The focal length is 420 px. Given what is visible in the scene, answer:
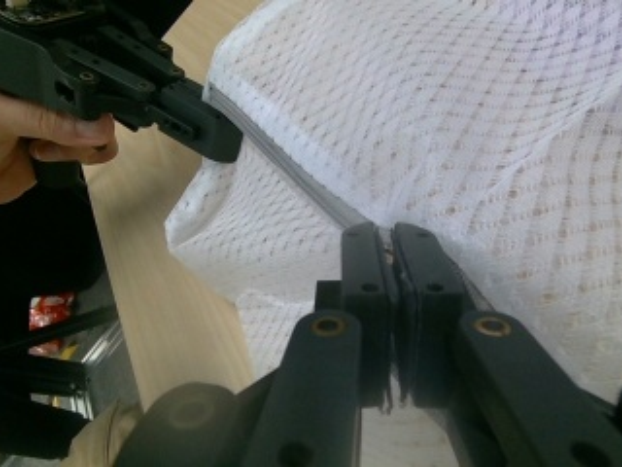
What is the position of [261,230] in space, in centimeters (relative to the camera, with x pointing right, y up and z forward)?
(-2.0, 0.1, 17.7)

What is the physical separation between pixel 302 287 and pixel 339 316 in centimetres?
10.8

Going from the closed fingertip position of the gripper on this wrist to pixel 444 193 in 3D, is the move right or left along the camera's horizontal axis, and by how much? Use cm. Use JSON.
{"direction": "right", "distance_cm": 2.3}

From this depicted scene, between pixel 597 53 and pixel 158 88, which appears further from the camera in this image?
pixel 158 88

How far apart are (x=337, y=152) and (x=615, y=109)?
3.58 inches

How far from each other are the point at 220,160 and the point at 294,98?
0.153 feet

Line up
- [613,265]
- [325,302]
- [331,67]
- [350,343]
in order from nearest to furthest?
[350,343] < [325,302] < [613,265] < [331,67]

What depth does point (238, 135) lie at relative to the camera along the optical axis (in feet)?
0.618

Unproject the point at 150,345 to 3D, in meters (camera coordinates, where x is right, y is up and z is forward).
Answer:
(-0.089, -0.063, 0.245)

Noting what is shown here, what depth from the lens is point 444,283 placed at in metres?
0.075

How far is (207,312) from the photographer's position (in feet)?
0.747

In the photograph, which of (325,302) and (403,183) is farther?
(403,183)

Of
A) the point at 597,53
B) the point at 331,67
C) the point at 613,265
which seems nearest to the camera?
the point at 613,265

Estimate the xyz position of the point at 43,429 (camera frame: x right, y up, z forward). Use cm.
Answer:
(-26.1, -19.2, 43.7)

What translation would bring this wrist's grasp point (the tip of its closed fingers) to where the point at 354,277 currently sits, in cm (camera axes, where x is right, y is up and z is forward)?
(-1.0, -0.2, -3.0)

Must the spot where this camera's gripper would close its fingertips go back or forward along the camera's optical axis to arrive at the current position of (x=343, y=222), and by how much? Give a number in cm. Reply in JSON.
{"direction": "forward", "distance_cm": 3.4}

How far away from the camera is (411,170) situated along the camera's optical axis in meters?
0.139

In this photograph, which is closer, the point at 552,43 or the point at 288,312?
the point at 552,43

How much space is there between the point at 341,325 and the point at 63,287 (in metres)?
1.483

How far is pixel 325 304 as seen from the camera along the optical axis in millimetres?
84

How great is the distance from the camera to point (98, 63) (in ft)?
0.587

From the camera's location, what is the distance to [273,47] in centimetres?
17.9

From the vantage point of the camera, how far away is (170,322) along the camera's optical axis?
0.244 m

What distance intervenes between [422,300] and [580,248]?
7.4 centimetres

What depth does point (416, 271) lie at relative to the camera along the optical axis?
0.080 m

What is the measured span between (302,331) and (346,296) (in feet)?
0.040

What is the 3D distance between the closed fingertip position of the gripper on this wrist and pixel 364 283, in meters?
0.034
